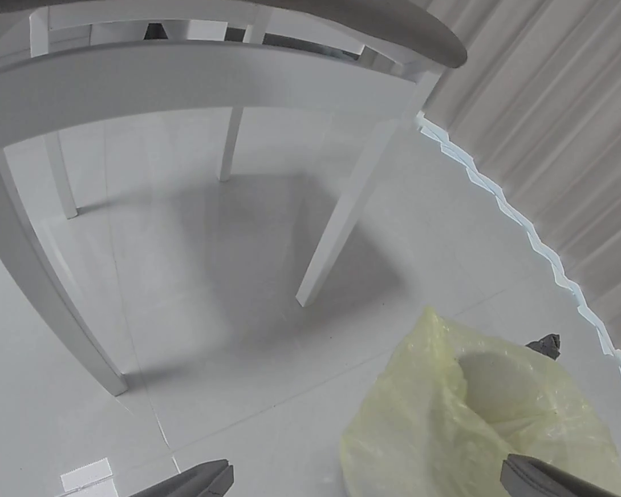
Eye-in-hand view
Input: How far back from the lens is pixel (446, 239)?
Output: Estimated at 33.2 inches.
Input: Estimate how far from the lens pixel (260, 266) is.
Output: The depth is 22.3 inches.
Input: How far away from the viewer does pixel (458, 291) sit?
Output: Somewhere near 27.4 inches.
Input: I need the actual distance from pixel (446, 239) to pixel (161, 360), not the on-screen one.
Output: Approximately 31.4 inches.
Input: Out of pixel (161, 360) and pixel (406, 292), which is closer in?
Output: It looks like pixel (161, 360) is nearer.
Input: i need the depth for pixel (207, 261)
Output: Around 21.2 inches.
